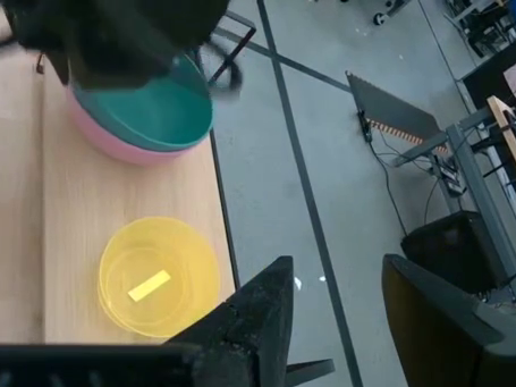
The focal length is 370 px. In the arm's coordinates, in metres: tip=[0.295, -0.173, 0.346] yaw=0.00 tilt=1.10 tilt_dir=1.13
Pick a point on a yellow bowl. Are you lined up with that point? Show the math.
Yellow bowl: pixel (159, 266)
Where the gripper would land if lowered vertically: (65, 385)
Error right in the image ≈ 0.045 m
Error up in the image ≈ 0.117 m
Image right, in the arm's axes = (cos(yaw), sin(yaw)) = (cos(0.00), sin(0.00)) = (1.000, 0.000)
Image up, in the arm's axes = (-sin(yaw), cos(yaw)) = (0.000, 1.000)
Move = error right × image right + error up × image up = 0.045 × (1.000, 0.000) + 0.117 × (0.000, 1.000) = (0.045, 0.117) m
Target = tip + move = (0.295, -0.173) + (0.045, 0.117) = (0.340, -0.056) m
Length of the move = √(0.045² + 0.117²) = 0.125 m
Lined up (within 0.02 m)? 0.125 ≥ 0.02, so no
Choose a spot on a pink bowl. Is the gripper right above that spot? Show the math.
Pink bowl: pixel (121, 151)
Where the gripper would land if lowered vertically: (65, 385)
Error right in the image ≈ -0.034 m, after correcting for the viewing angle (in raw pixels, the point is right of the landing spot)
Error up in the image ≈ 0.201 m
Image right, in the arm's axes = (cos(yaw), sin(yaw)) = (cos(0.00), sin(0.00)) = (1.000, 0.000)
Image up, in the arm's axes = (-sin(yaw), cos(yaw)) = (0.000, 1.000)
Move = error right × image right + error up × image up = -0.034 × (1.000, 0.000) + 0.201 × (0.000, 1.000) = (-0.034, 0.201) m
Target = tip + move = (0.295, -0.173) + (-0.034, 0.201) = (0.261, 0.028) m
Length of the move = √((-0.034)² + 0.201²) = 0.204 m
Lined up (within 0.02 m)? 0.204 ≥ 0.02, so no
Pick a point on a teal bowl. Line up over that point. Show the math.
Teal bowl: pixel (157, 115)
Where the gripper would land if lowered vertically: (65, 385)
Error right in the image ≈ -0.010 m, after correcting for the viewing angle (in raw pixels, the point is right of the landing spot)
Error up in the image ≈ 0.285 m
Image right, in the arm's axes = (cos(yaw), sin(yaw)) = (cos(0.00), sin(0.00)) = (1.000, 0.000)
Image up, in the arm's axes = (-sin(yaw), cos(yaw)) = (0.000, 1.000)
Move = error right × image right + error up × image up = -0.010 × (1.000, 0.000) + 0.285 × (0.000, 1.000) = (-0.010, 0.285) m
Target = tip + move = (0.295, -0.173) + (-0.010, 0.285) = (0.285, 0.112) m
Length of the move = √((-0.010)² + 0.285²) = 0.285 m
Lined up before moving (within 0.02 m)? 0.285 ≥ 0.02, so no
